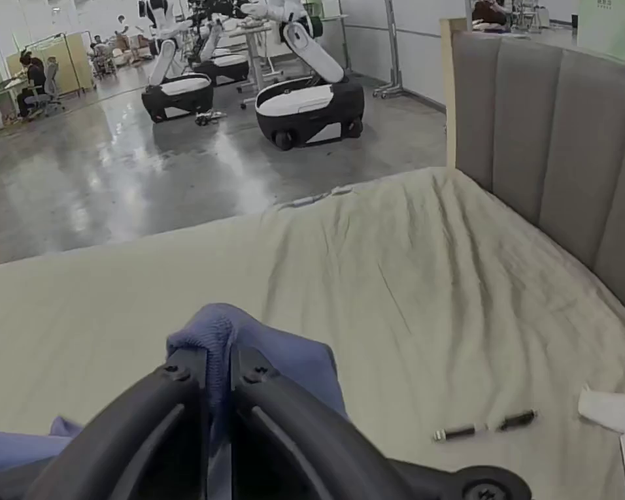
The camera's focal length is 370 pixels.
lens-to-point at (x=235, y=59) distance:
423 centimeters
the point at (x=132, y=4) distance from viewpoint:
547 centimeters
the point at (x=438, y=6) distance from lens:
213 centimeters
the point at (x=290, y=39) range from camera:
206 centimeters
true distance the point at (x=357, y=411) to the point at (x=235, y=59):
469 centimeters
depth reading for the point at (x=304, y=269):
70 centimeters
measured distance the point at (x=304, y=269) to the point at (x=132, y=4):
750 centimeters
